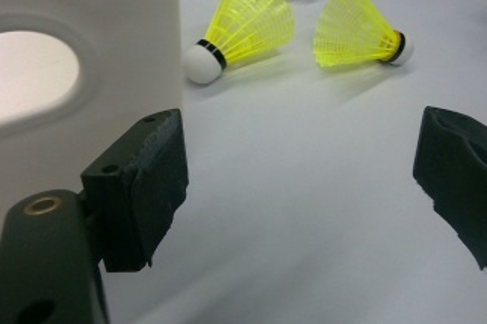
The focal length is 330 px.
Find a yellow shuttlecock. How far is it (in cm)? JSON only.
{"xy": [354, 37], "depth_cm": 26.7}
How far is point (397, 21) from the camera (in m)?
0.350
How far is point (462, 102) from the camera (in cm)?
27.8
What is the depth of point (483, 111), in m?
0.274
